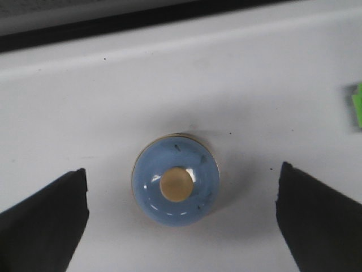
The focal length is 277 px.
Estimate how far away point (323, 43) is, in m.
0.227
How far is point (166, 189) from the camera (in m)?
0.174
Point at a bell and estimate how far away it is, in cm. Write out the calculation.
Location: (176, 180)
Edge pixels: (175, 134), (175, 226)
Size in pixels = 226 - 134 = 92 px
Actual size: about 6.1 cm
Distance from the camera = focal length * actual size / size in pixels = 277 * 6.1 / 92 = 18.4 cm
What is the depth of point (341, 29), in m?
0.227
